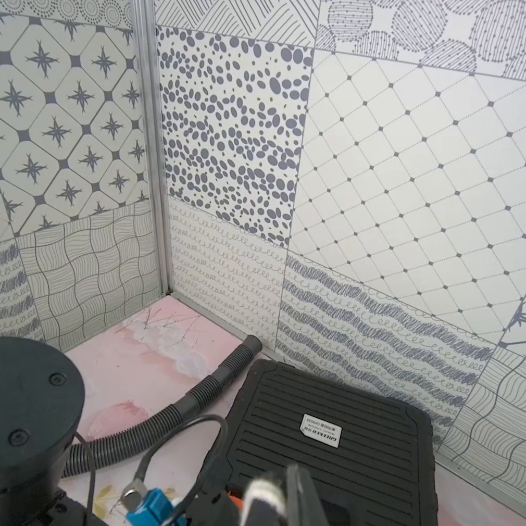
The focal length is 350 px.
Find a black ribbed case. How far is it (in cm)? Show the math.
Location: (374, 475)
Edges: (228, 414), (436, 513)
Size in the image = √((436 - 228)² + (513 - 414)²) = 230 px
Physical size ≈ 35.9 cm
Depth = focal length · physical size / size in the image = 350 · 35.9 / 230 = 54.6 cm
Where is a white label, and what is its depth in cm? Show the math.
Location: (325, 432)
Edges: (301, 423), (339, 437)
Size in the image = √((339 - 301)² + (437 - 423)²) = 40 px
Physical size ≈ 6.9 cm
Depth = focal length · physical size / size in the image = 350 · 6.9 / 40 = 60.4 cm
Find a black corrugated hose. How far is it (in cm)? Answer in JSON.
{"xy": [116, 447], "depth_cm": 59.4}
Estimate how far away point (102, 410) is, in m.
0.69
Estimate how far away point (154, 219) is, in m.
0.94
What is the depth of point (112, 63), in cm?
70.4
